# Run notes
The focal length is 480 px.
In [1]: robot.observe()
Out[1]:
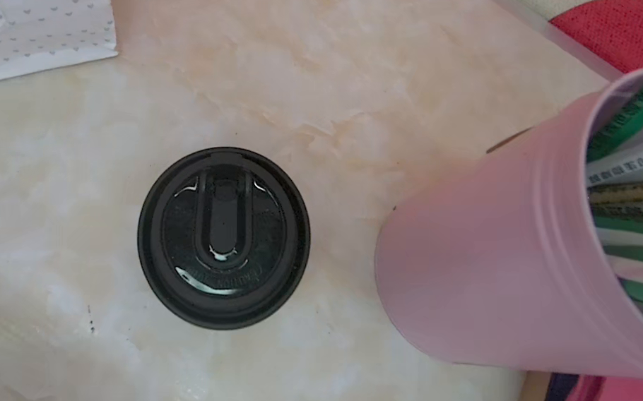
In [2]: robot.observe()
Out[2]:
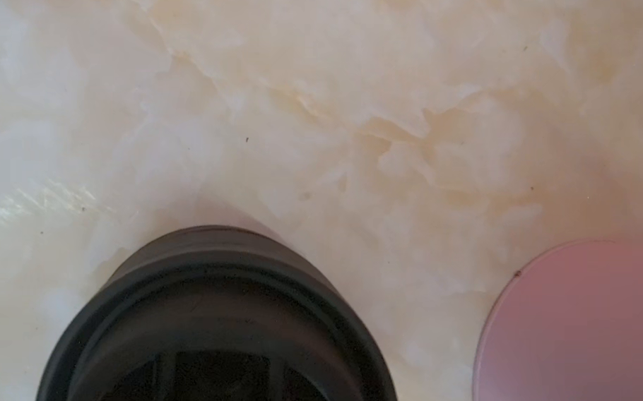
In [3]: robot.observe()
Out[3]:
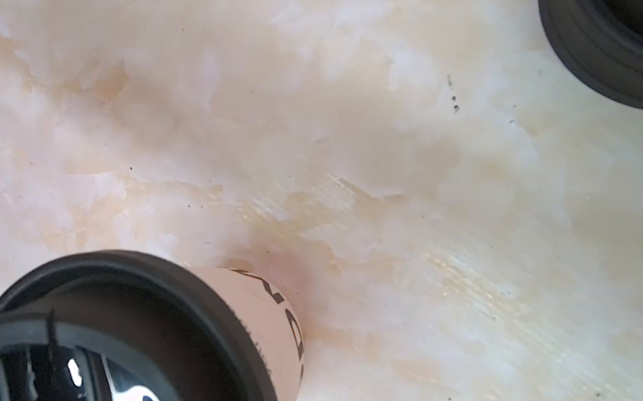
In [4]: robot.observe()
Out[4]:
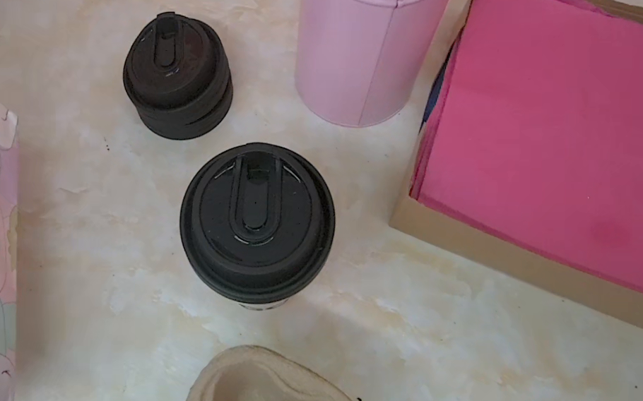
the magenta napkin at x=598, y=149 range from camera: 38.5 cm
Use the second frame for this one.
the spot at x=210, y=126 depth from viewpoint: 16.4 cm
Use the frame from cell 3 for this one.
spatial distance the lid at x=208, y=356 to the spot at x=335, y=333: 11.9 cm
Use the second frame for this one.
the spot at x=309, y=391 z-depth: 10.9 cm
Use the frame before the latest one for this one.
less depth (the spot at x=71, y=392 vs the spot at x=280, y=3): the spot at x=71, y=392
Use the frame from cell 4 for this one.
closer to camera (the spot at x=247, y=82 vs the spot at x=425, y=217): the spot at x=425, y=217
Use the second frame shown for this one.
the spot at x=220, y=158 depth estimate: 16.6 cm
